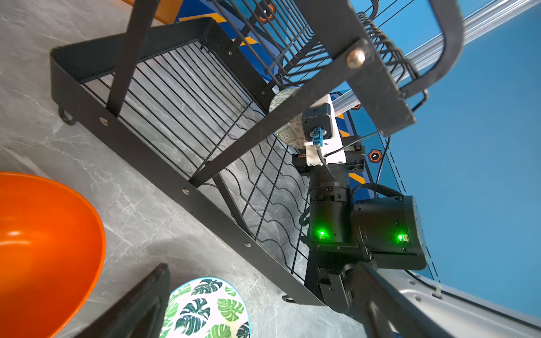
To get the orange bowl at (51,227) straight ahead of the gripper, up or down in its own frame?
down
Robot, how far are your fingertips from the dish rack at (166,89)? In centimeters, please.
roughly 29.3 centimeters
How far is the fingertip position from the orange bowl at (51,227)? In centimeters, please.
roughly 18.1 centimeters
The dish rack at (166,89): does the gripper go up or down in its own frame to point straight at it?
up
